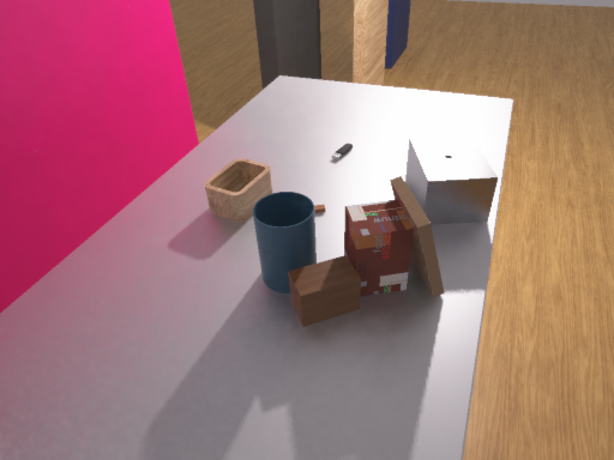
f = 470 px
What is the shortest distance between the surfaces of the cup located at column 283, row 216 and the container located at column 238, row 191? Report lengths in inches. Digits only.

3.6

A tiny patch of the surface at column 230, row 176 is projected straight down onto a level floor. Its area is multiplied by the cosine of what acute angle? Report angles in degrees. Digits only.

90

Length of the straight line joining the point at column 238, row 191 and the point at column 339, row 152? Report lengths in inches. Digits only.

7.2

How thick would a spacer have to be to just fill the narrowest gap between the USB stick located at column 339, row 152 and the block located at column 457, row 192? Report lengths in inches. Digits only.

4.5

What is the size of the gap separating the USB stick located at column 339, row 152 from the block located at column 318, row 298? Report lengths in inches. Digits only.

11.1

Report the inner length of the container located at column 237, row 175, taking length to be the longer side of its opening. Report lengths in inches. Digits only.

2.8

